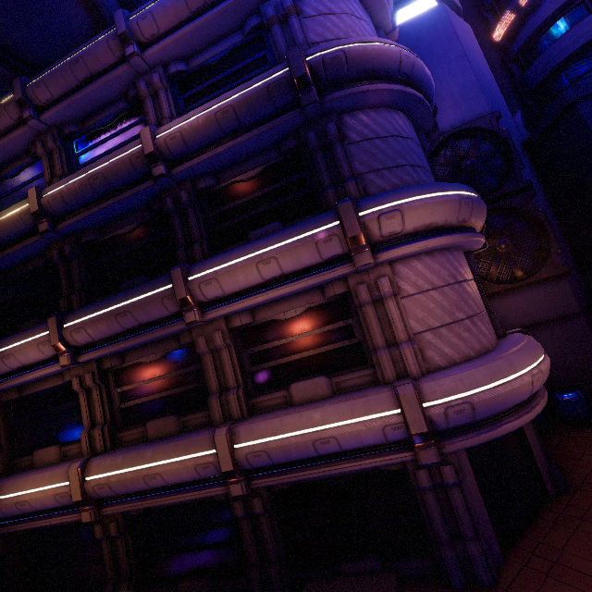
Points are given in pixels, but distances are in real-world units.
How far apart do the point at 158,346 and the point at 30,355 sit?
4.37 m

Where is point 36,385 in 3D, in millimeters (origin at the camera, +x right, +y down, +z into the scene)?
(-9738, 3350, 11109)

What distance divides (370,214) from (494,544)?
8.42 metres

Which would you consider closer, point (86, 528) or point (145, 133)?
point (145, 133)

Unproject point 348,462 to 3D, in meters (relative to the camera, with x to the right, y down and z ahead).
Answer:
(1.27, 4.05, 7.22)

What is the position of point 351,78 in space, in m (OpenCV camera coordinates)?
(1.53, -6.07, 8.25)

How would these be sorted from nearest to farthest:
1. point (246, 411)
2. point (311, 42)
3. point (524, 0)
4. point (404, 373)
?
point (404, 373)
point (246, 411)
point (311, 42)
point (524, 0)

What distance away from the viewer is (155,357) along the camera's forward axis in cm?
988

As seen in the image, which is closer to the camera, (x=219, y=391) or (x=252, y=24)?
(x=219, y=391)

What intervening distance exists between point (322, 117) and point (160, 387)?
987cm

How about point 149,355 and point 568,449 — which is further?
point 568,449

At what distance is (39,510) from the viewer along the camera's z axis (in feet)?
31.1

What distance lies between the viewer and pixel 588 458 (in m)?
9.84

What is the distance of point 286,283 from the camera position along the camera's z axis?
8039 mm

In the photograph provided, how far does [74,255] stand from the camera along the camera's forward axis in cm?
1073

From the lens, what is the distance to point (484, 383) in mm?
6602

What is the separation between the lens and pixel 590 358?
13.2m

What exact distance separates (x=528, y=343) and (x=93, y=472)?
12.8m

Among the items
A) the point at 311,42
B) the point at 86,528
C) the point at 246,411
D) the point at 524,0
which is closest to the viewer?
the point at 246,411

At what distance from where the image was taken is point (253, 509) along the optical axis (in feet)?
26.5

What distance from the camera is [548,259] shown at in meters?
13.2

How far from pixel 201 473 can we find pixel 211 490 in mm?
619

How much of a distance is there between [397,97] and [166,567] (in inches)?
629
